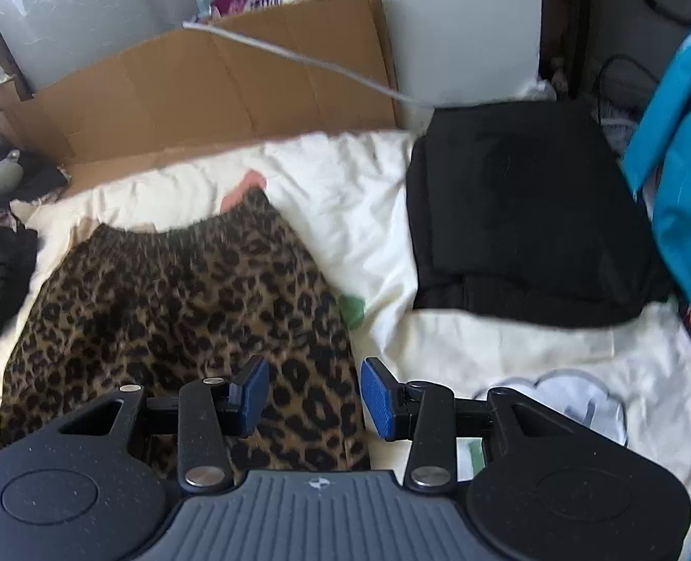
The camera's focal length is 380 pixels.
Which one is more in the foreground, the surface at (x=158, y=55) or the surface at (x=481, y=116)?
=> surface at (x=481, y=116)
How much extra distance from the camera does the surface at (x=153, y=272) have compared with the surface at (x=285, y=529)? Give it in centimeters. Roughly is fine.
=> 36
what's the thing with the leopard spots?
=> a piece of leopard print fabric
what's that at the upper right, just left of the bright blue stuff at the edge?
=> it's a folded stack of black cloth.
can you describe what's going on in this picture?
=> a robot gripper is held open over a surface covered with a pale sheet, with a few pieces of fabric laid out on it. some are folded and some are spread flat, and there's a cardboard panel along the back.
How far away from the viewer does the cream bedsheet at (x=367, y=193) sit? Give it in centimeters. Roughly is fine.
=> 43
